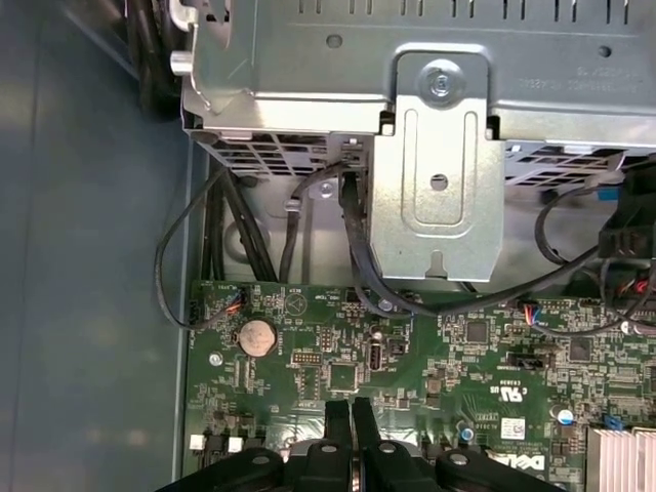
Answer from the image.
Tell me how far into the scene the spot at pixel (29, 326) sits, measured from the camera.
Approximately 11 cm

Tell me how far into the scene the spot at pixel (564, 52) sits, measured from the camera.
Approximately 15 cm

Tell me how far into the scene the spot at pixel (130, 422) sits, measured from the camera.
Approximately 17 cm

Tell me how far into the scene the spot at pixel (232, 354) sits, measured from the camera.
Approximately 23 cm

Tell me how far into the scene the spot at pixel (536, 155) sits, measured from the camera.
Approximately 17 cm

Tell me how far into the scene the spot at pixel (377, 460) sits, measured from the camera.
Approximately 10 cm

